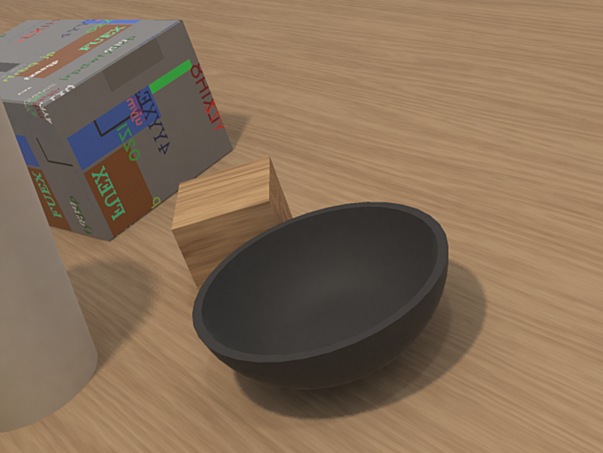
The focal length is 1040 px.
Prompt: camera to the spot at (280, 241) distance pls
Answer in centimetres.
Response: 34.7 cm

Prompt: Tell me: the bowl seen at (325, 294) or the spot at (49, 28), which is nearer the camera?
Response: The bowl seen at (325, 294)

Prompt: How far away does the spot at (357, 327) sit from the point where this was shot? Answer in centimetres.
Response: 32.5 cm

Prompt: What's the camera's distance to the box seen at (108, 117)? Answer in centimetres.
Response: 43.3 cm

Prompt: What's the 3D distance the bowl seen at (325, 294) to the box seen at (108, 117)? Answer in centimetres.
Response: 14.2 cm

